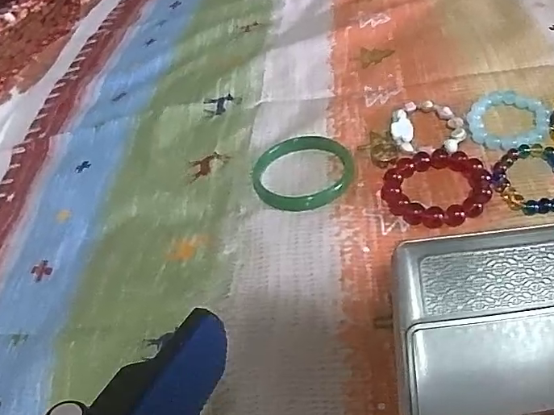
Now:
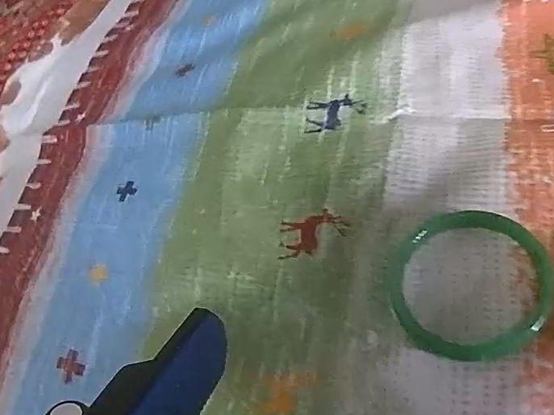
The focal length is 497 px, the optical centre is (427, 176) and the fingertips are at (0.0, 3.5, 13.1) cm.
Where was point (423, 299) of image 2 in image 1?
[274, 185]
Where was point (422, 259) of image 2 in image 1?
[274, 166]
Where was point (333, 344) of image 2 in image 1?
[219, 219]
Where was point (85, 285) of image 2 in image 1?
[53, 226]
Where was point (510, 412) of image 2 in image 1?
[326, 231]
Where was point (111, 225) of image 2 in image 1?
[72, 188]
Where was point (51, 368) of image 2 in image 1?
[25, 278]
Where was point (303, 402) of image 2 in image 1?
[200, 250]
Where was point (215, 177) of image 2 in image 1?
[144, 149]
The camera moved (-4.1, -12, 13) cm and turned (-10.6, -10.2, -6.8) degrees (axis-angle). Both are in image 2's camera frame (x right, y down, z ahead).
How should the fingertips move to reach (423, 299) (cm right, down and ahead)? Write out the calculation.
In image 1: (274, 185)
Lens distortion: small
With the camera's turn undone = (274, 185) rotated by (10.6, 10.2, 6.8) degrees = (371, 81)
Disparity in y = 81 - 299 = -218 px
Pixels from centre = 81 - 176 = -95 px
Depth = (focal length * move down - pixels from centre * move ahead) / disparity = (497 * (-12) - (-95) * 13) / (-218) = (-5964 - (-1235)) / (-218) = -4729 / (-218) = 21.7 cm
Right of the camera = (x - centre x) * depth / focal length = (423 - 427) * 21.7 / 497 = -0.2 cm
Down from the camera = (y - centre y) * depth / focal length = (299 - 176) * 21.7 / 497 = 5.4 cm
From the fingertips = (right, down, depth) - fingertips = (-0.2, 5.4, 21.7) - (0.0, 3.5, 13.1) = (-0.2, 1.9, 8.6) cm
If I closed now, would that point be between the fingertips? no
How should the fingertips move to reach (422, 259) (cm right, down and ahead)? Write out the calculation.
In image 1: (274, 166)
Lens distortion: small
With the camera's turn undone = (274, 166) rotated by (10.6, 10.2, 6.8) degrees = (372, 62)
Disparity in y = 62 - 259 = -197 px
Pixels from centre = 62 - 176 = -114 px
Depth = (focal length * move down - pixels from centre * move ahead) / disparity = (497 * (-12) - (-114) * 13) / (-197) = (-5964 - (-1482)) / (-197) = -4482 / (-197) = 22.8 cm
Right of the camera = (x - centre x) * depth / focal length = (422 - 427) * 22.8 / 497 = -0.2 cm
Down from the camera = (y - centre y) * depth / focal length = (259 - 176) * 22.8 / 497 = 3.8 cm
From the fingertips = (right, down, depth) - fingertips = (-0.2, 3.8, 22.8) - (0.0, 3.5, 13.1) = (-0.2, 0.3, 9.7) cm
If I closed now, would that point be between the fingertips? no
